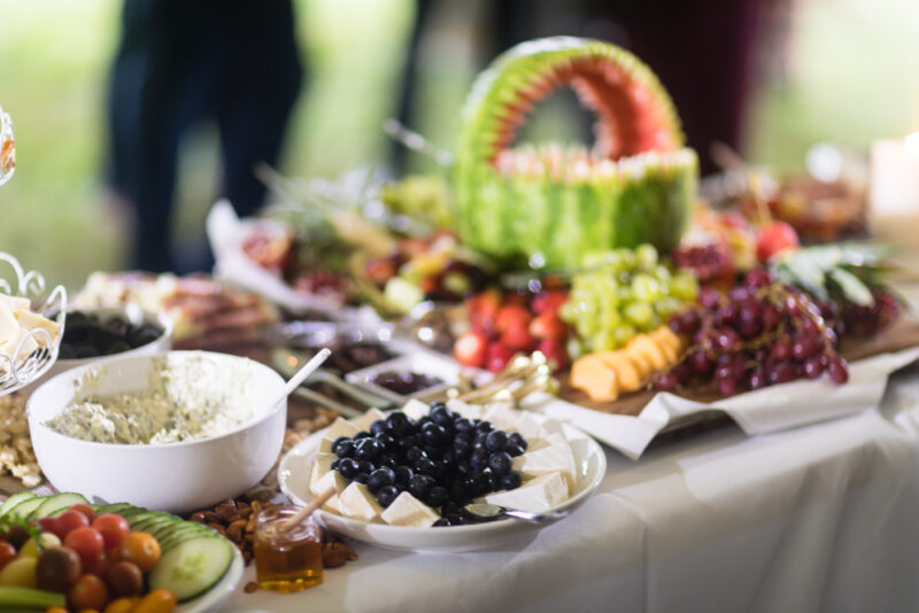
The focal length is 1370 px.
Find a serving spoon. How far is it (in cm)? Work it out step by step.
Location: (510, 513)
Edges: (463, 510), (566, 515)
Size in pixels = √((566 − 463)² + (515 − 510)²) = 103 px
Real size ≈ 8.4 cm
Distance = focal length × real size ÷ size in pixels = 1370 × 8.4 ÷ 103 = 111.7 cm
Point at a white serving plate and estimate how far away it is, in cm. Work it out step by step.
Location: (450, 533)
Edges: (294, 503), (595, 489)
Size in pixels = √((595 − 294)² + (503 − 489)²) = 301 px
Real size ≈ 24.1 cm
Distance = focal length × real size ÷ size in pixels = 1370 × 24.1 ÷ 301 = 109.7 cm
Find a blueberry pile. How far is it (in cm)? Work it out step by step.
Location: (431, 459)
Edges: (332, 450), (511, 462)
Size in pixels = √((511 − 332)² + (462 − 450)²) = 179 px
Real size ≈ 15.2 cm
Distance = focal length × real size ÷ size in pixels = 1370 × 15.2 ÷ 179 = 116.3 cm
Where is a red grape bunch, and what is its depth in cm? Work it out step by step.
Location: (756, 338)
Edges: (657, 379), (843, 328)
Size in pixels = √((843 − 657)² + (379 − 328)²) = 193 px
Real size ≈ 20.6 cm
Distance = focal length × real size ÷ size in pixels = 1370 × 20.6 ÷ 193 = 146.2 cm
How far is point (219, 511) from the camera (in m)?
1.148
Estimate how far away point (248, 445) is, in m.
1.148
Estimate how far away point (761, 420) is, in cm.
136.2
